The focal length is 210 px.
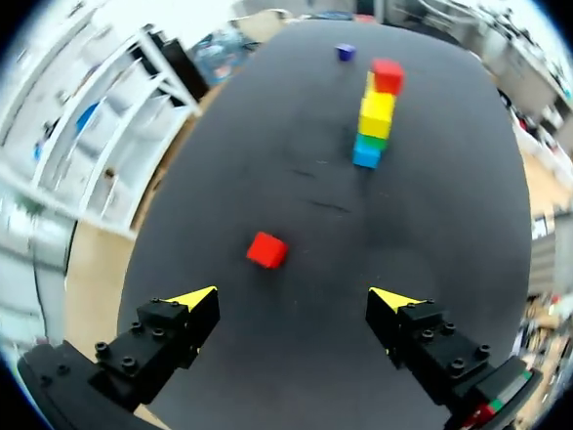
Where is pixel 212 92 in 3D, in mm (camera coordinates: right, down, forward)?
(-688, -1123, 1560)

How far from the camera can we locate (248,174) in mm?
291

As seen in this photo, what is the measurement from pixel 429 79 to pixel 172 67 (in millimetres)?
1686

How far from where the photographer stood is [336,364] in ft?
0.604

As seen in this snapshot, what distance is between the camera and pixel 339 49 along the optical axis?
32.3cm

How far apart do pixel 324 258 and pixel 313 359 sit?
12.2 cm

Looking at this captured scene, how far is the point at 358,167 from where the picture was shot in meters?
0.256

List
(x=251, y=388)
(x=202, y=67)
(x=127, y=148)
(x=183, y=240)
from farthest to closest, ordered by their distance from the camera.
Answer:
(x=202, y=67) > (x=127, y=148) > (x=183, y=240) > (x=251, y=388)

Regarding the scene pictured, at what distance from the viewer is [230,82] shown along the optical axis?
0.396m

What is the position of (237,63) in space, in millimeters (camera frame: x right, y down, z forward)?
(-483, -1470, 1556)

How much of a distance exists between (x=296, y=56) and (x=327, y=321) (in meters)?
0.530

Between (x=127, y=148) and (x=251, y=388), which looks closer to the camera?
(x=251, y=388)

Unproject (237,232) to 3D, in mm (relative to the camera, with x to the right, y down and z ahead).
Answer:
(-64, 22, 265)

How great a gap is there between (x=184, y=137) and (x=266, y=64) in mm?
1318

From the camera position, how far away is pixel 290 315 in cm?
21.6

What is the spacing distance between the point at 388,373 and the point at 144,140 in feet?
6.288

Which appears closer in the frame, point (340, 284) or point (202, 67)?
point (340, 284)

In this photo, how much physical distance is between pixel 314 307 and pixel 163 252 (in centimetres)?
24.3

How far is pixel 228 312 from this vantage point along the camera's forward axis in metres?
0.233

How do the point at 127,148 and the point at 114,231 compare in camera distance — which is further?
the point at 127,148

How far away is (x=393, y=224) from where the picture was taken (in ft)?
0.728

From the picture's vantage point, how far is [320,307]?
8.34 inches

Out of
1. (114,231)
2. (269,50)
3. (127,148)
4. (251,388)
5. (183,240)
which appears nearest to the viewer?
(251,388)
